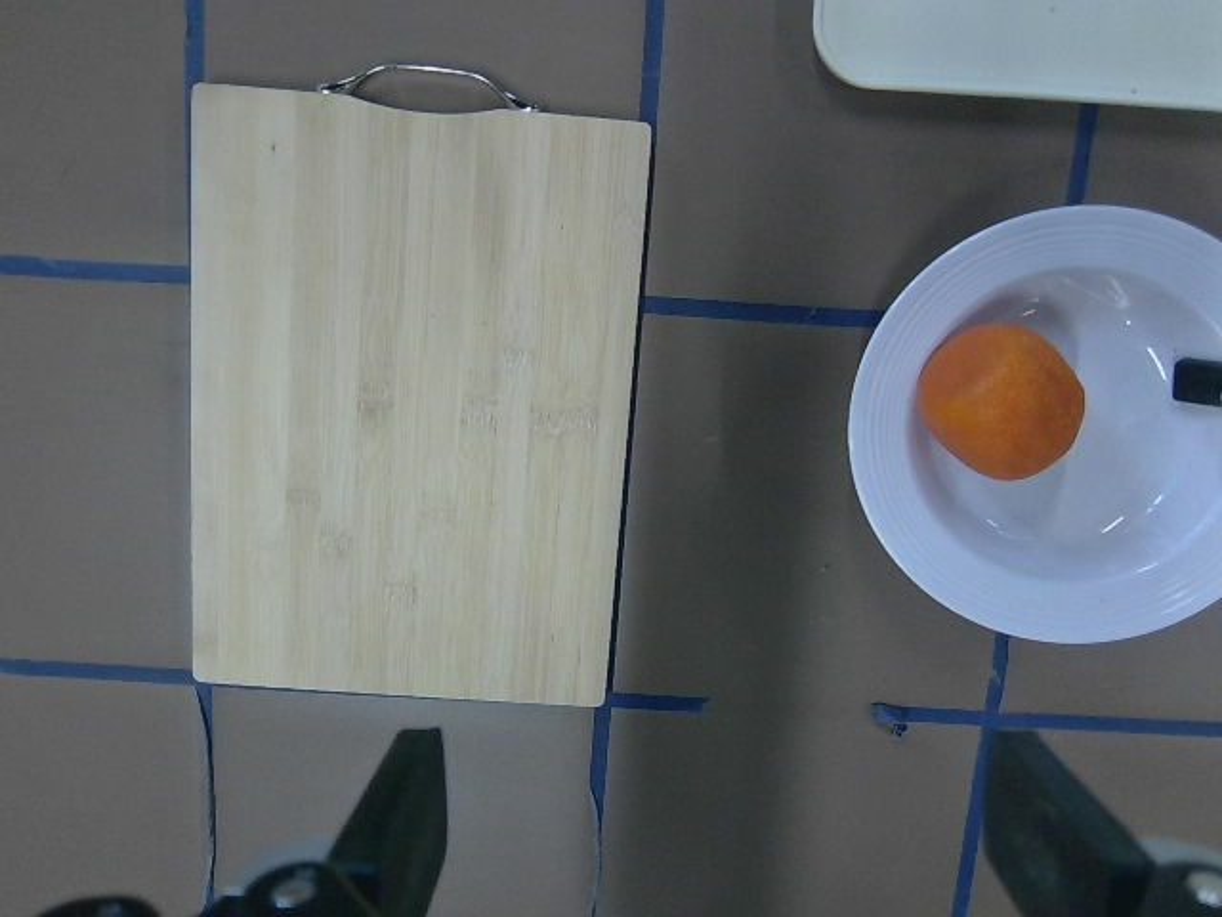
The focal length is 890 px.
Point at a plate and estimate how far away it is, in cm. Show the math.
Position in the image: (1096, 549)
Endpoints: (1034, 213), (1034, 639)
Span in the image = 639 − 213 = 426 px
Actual span ≈ 24.2 cm
Distance from the camera = focal length × actual span ÷ span in the image = 890 × 24.2 ÷ 426 = 50.6 cm
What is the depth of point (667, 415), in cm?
51.1
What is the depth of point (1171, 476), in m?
0.502
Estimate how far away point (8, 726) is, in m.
0.539
